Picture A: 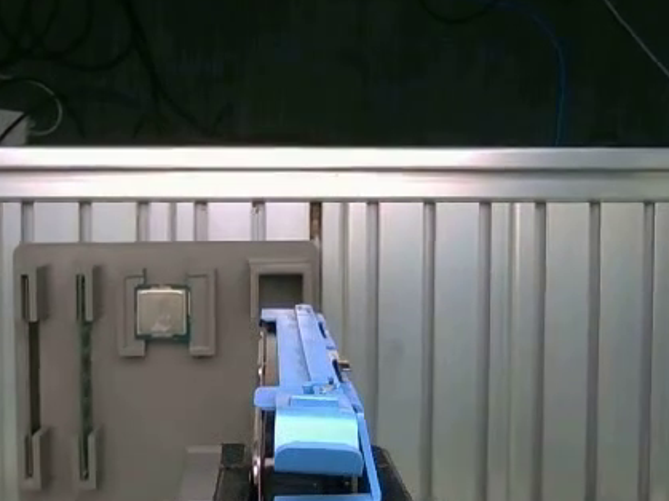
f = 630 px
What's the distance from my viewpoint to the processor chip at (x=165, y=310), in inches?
16.0 in.
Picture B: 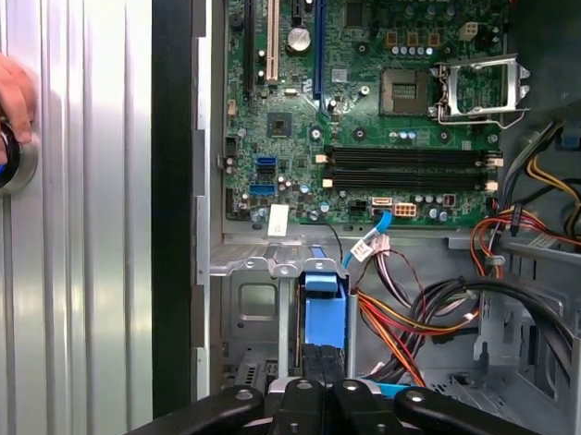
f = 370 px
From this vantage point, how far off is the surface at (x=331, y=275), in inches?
7.5 in.
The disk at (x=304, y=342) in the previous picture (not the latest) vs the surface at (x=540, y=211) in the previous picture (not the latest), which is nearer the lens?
The disk at (x=304, y=342) in the previous picture (not the latest).
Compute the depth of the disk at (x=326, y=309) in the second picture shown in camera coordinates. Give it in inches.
7.6 in.
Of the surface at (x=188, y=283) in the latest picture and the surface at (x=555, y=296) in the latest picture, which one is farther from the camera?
The surface at (x=555, y=296) in the latest picture.
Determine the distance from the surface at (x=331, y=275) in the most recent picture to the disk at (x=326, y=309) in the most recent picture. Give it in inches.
0.7 in.
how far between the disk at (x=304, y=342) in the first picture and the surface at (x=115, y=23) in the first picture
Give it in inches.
45.8 in.
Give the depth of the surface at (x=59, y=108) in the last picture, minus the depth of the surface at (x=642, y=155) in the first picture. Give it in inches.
-4.6 in.
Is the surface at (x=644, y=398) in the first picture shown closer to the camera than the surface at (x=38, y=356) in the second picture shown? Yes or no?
No.
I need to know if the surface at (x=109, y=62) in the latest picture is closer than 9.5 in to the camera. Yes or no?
No.
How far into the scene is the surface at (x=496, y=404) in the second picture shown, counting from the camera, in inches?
12.2 in.
